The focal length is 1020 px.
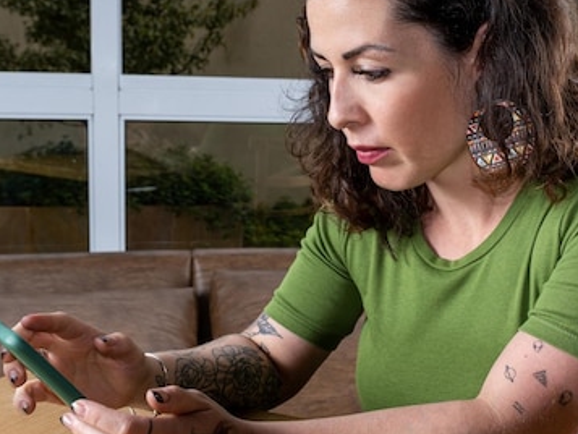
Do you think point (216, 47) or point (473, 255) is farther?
point (216, 47)

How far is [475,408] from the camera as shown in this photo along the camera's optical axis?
1031 mm

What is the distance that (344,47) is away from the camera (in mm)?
1194

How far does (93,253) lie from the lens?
2.36m

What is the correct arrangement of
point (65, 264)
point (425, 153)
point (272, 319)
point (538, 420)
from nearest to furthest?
point (538, 420)
point (425, 153)
point (272, 319)
point (65, 264)

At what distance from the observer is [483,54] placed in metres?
1.25

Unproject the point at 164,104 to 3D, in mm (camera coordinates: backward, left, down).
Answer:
(-2487, 299, -272)

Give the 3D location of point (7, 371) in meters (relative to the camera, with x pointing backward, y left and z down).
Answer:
(-1.20, 0.32, 0.18)

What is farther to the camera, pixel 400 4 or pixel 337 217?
pixel 337 217

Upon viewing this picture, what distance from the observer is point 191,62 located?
254cm

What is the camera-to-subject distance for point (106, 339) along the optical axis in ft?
4.10

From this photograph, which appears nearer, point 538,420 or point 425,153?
point 538,420

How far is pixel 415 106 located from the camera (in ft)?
3.94

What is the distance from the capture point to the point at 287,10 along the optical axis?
2619 mm

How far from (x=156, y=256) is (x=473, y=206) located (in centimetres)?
119

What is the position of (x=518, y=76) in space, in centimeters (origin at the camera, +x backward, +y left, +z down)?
(-123, -28, -17)

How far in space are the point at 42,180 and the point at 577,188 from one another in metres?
1.63

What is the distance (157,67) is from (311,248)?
1184 mm

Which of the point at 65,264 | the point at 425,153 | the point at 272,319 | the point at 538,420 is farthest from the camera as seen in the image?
the point at 65,264

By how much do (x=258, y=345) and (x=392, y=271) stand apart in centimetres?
22

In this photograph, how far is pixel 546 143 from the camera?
1.22m

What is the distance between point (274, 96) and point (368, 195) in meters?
1.15

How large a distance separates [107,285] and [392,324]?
3.57 ft
